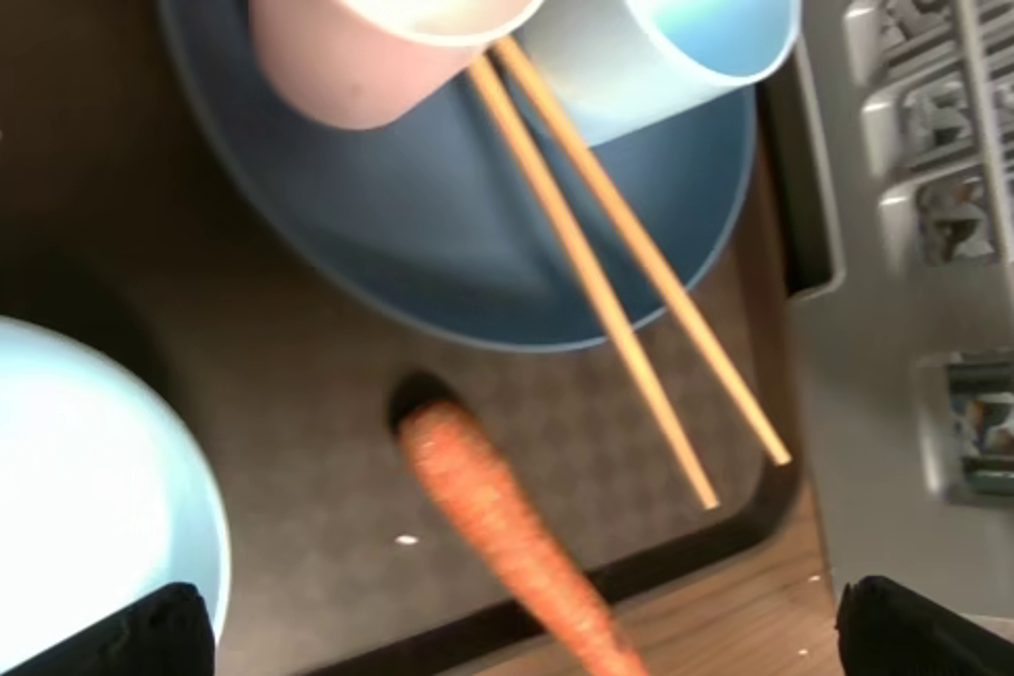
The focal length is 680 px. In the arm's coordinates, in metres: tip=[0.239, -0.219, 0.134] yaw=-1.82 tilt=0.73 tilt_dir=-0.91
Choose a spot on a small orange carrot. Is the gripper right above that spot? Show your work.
Small orange carrot: pixel (457, 462)
Spot straight below the gripper: (304, 516)
Offset right in the picture ≈ 0.041 m
Offset up in the picture ≈ 0.019 m
Picture right, in the arm's axes = (cos(yaw), sin(yaw)) = (cos(-1.82), sin(-1.82)) = (-0.247, -0.969)
Picture up, in the arm's axes = (-sin(yaw), cos(yaw)) = (0.969, -0.247)
Move = offset right × picture right + offset up × picture up = 0.041 × (-0.247, -0.969) + 0.019 × (0.969, -0.247) = (0.008, -0.044) m
Goal = tip + move = (0.239, -0.219) + (0.008, -0.044) = (0.247, -0.263) m
Length of the move = √(0.008² + (-0.044)²) = 0.045 m
Lined up (within 0.02 m)? 0.045 ≥ 0.02, so no
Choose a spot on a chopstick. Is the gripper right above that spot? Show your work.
Chopstick: pixel (518, 63)
Spot straight below the gripper: (304, 516)
Offset right in the picture ≈ 0.056 m
Offset up in the picture ≈ 0.152 m
Picture right, in the arm's axes = (cos(yaw), sin(yaw)) = (cos(-1.82), sin(-1.82)) = (-0.247, -0.969)
Picture up, in the arm's axes = (-sin(yaw), cos(yaw)) = (0.969, -0.247)
Move = offset right × picture right + offset up × picture up = 0.056 × (-0.247, -0.969) + 0.152 × (0.969, -0.247) = (0.133, -0.092) m
Goal = tip + move = (0.239, -0.219) + (0.133, -0.092) = (0.372, -0.311) m
Length of the move = √(0.133² + (-0.092)²) = 0.162 m
Lined up (within 0.02 m)? 0.162 ≥ 0.02, so no
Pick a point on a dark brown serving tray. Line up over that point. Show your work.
Dark brown serving tray: pixel (78, 228)
Spot straight below the gripper: (304, 516)
Offset right in the picture ≈ -0.067 m
Offset up in the picture ≈ 0.084 m
Picture right, in the arm's axes = (cos(yaw), sin(yaw)) = (cos(-1.82), sin(-1.82)) = (-0.247, -0.969)
Picture up, in the arm's axes = (-sin(yaw), cos(yaw)) = (0.969, -0.247)
Move = offset right × picture right + offset up × picture up = -0.067 × (-0.247, -0.969) + 0.084 × (0.969, -0.247) = (0.098, 0.044) m
Goal = tip + move = (0.239, -0.219) + (0.098, 0.044) = (0.337, -0.175) m
Length of the move = √(0.098² + 0.044²) = 0.107 m
Lined up before the move (within 0.02 m)? 0.107 ≥ 0.02, so no
